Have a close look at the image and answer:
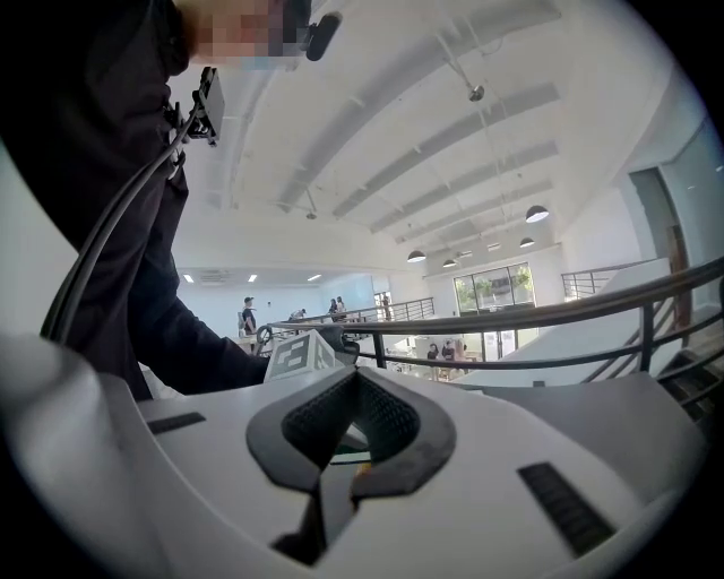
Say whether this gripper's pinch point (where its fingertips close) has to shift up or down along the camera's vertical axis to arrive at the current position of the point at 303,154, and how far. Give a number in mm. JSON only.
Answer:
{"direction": "up", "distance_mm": 2216}

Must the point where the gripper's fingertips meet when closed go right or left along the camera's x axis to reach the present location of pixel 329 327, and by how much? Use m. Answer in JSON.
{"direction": "left", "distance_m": 0.217}

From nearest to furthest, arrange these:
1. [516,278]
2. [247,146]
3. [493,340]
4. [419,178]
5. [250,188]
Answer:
[247,146] < [250,188] < [419,178] < [516,278] < [493,340]

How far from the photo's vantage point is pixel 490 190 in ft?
11.77

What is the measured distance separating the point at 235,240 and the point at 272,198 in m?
1.18

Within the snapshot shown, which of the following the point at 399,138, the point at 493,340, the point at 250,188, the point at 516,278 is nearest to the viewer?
the point at 399,138

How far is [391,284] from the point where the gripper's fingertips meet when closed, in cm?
597.6

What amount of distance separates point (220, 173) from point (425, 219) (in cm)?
544.0

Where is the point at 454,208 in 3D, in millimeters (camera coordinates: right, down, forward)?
(2852, -2332, 4576)

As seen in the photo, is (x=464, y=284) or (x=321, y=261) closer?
(x=321, y=261)

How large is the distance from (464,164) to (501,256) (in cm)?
402.3

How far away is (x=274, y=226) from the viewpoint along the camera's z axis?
3624 millimetres

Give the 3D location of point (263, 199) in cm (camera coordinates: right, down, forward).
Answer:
(-204.7, -181.3, 312.1)

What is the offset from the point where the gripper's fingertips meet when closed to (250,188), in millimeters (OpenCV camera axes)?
(-2122, -1945, 2639)

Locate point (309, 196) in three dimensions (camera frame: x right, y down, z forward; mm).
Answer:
(-1061, -1870, 3283)

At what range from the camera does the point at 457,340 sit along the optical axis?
21.881 feet

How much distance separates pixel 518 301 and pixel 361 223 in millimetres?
6382

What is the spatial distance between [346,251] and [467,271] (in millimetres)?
4703

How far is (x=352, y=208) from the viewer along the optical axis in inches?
163.83

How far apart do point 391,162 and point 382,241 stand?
296.1 centimetres

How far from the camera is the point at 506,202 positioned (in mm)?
3747

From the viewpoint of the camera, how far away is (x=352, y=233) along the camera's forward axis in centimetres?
504.9

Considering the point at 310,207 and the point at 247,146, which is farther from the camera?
the point at 310,207

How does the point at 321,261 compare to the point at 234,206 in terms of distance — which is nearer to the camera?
the point at 234,206

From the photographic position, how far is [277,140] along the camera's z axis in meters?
1.95

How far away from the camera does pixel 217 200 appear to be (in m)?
2.62

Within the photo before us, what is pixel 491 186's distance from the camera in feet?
11.16
